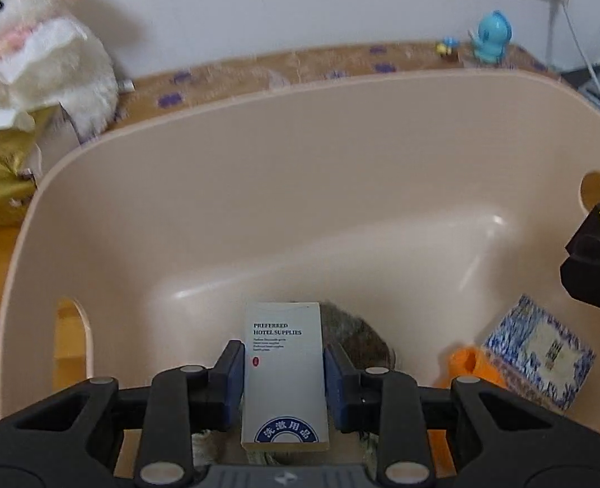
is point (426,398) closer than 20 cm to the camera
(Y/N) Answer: Y
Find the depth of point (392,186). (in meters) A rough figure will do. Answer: 0.25 m or so.
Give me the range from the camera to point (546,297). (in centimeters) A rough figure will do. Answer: 24 cm.
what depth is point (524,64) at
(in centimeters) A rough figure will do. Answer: I'd say 49 cm.
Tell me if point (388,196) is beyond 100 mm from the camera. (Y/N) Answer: Y
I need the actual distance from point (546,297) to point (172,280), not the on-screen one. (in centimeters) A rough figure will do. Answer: Around 24 cm, point to point.
